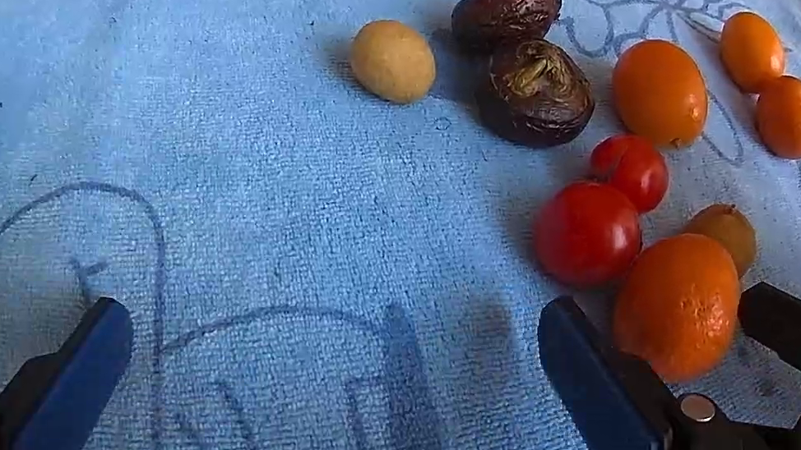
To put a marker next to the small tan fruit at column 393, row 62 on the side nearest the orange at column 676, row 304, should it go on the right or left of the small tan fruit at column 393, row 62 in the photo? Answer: Right.
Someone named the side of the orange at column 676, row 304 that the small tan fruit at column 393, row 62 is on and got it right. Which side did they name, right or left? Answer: Left.
